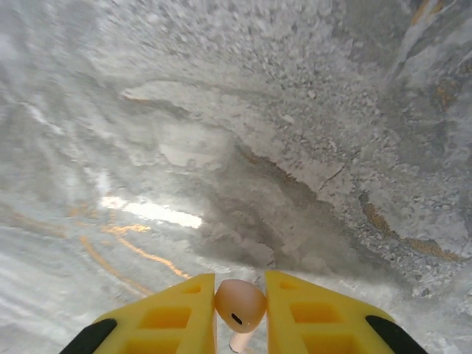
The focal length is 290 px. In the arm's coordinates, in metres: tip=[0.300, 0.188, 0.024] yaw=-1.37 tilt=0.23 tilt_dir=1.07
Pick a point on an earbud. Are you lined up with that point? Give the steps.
Earbud: pixel (240, 302)
Spot straight below the gripper: (240, 286)
Gap right in the image ~ 0.002 m
Gap up in the image ~ 0.003 m
Image right, in the arm's axes = (cos(yaw), sin(yaw)) = (cos(-1.37), sin(-1.37)) = (0.199, -0.980)
Image up, in the arm's axes = (-sin(yaw), cos(yaw)) = (0.980, 0.199)
Move = gap right * image right + gap up * image up = 0.002 * (0.199, -0.980) + 0.003 * (0.980, 0.199) = (0.003, -0.001) m
Goal = tip + move = (0.300, 0.188) + (0.003, -0.001) = (0.303, 0.187) m
Distance to move = sqrt(0.003**2 + (-0.001)**2) = 0.003 m
Lined up (within 0.02 m)? 0.003 < 0.02, so yes
